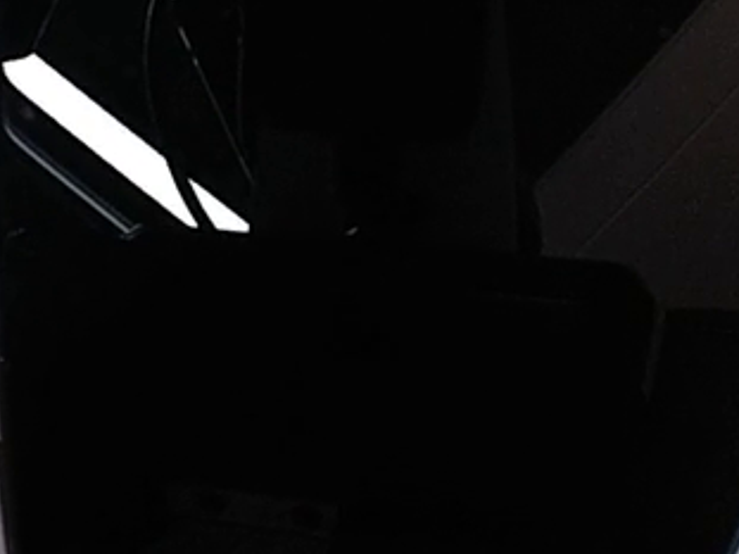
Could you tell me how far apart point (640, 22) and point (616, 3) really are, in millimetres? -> That's roughly 3 mm.
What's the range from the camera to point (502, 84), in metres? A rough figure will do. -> Approximately 0.08 m.
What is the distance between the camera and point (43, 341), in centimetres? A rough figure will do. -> Around 8 cm.
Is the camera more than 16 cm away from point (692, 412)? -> Nope.
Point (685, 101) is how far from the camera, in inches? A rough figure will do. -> Its depth is about 3 in.
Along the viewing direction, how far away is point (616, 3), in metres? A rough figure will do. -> Looks like 0.07 m.
